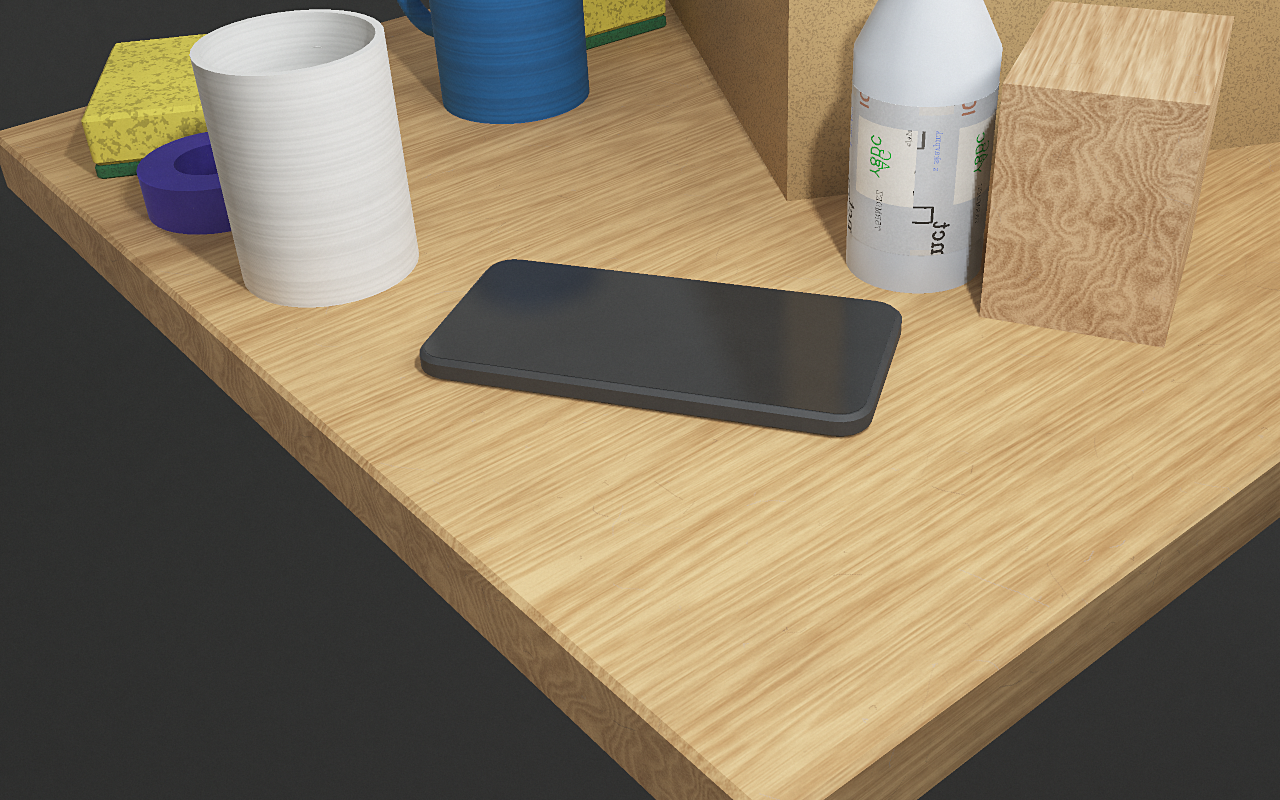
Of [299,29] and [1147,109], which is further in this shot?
[299,29]

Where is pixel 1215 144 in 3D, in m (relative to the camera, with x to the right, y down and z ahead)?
(0.237, -0.105, 0.569)

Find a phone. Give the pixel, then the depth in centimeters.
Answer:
[671,345], 44.9 centimeters

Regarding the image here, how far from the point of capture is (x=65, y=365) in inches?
84.41

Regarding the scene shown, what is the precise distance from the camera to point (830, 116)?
1.751 feet

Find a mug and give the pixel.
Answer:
(308,155)

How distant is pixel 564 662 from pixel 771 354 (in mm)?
135

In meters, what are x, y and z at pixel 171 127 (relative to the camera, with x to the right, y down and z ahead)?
(-0.201, -0.117, 0.594)

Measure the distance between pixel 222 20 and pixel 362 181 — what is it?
10.824 ft

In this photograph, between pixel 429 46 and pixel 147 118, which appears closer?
pixel 147 118

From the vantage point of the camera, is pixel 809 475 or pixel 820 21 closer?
pixel 809 475

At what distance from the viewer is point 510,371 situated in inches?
17.42

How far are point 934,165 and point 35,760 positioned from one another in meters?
1.338

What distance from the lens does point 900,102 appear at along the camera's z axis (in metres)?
0.449

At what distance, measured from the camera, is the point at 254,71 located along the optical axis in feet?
1.662

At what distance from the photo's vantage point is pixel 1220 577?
161.6 centimetres

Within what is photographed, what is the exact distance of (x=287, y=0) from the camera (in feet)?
11.877

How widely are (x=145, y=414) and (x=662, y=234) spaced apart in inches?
65.25

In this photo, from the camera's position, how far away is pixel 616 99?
64.9cm
